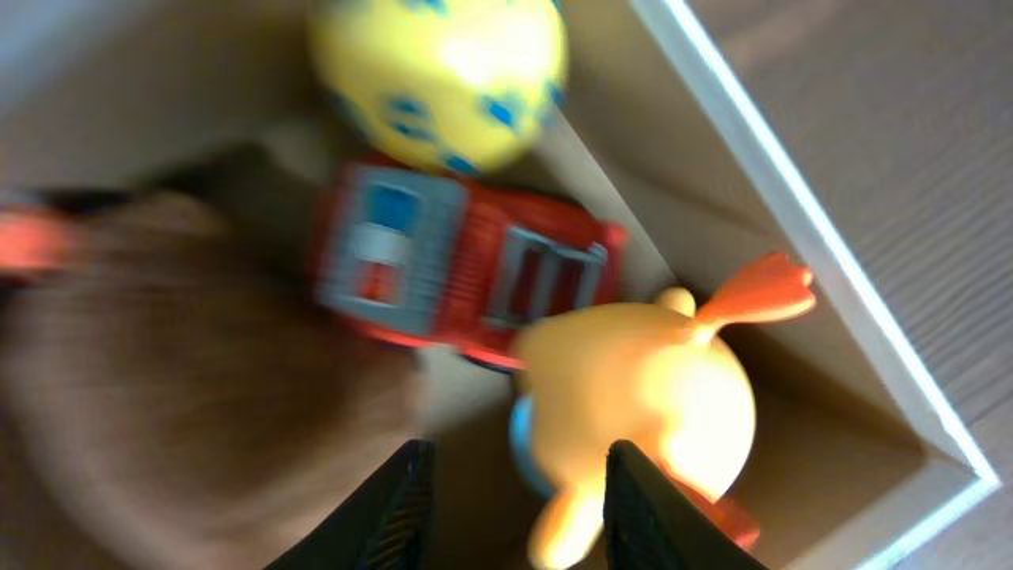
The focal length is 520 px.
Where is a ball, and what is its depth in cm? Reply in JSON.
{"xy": [440, 70], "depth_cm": 11.6}
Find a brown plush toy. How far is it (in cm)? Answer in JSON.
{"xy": [212, 412], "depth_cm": 12.3}
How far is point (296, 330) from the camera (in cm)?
14.8
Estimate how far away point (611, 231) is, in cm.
15.0
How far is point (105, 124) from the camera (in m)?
0.124
